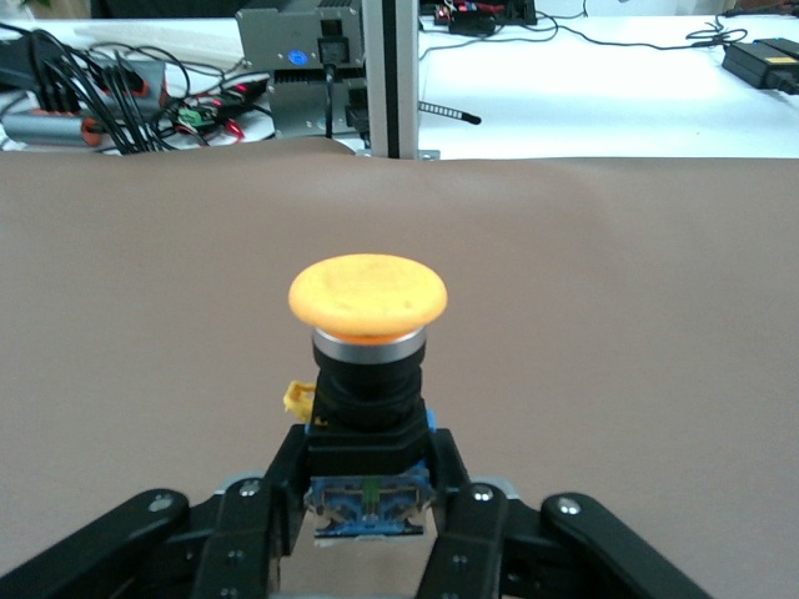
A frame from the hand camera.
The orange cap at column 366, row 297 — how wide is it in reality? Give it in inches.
Roughly 1.6 in
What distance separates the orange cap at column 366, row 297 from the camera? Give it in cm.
Roughly 11.8 cm
